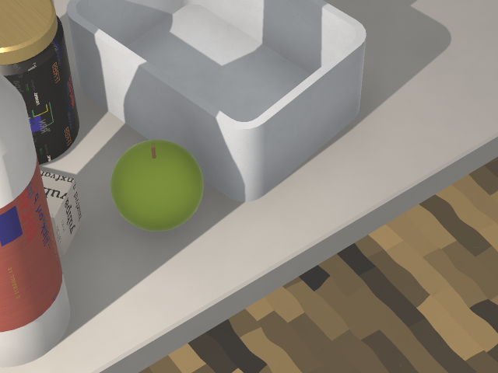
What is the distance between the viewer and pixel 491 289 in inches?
64.59

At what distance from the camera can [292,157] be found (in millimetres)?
833

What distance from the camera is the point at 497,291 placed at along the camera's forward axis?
1.638 metres

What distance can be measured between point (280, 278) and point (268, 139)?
0.096 metres

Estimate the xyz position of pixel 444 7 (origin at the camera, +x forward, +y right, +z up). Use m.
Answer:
(0.955, 0.157, 0.144)

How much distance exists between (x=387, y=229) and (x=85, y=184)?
0.926 metres

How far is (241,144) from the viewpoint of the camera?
782 mm

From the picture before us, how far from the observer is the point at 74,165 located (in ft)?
2.792

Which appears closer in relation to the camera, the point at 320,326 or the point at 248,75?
the point at 248,75

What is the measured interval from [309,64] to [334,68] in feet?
0.297

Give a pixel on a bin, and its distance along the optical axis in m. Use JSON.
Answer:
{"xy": [226, 74], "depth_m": 0.905}

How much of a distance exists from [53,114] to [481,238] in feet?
3.290

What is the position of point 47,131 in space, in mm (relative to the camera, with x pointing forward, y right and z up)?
(824, -140, 38)

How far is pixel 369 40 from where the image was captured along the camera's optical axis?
3.056ft

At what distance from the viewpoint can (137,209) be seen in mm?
777

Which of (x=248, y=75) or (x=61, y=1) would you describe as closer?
(x=248, y=75)

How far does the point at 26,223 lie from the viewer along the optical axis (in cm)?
65.9
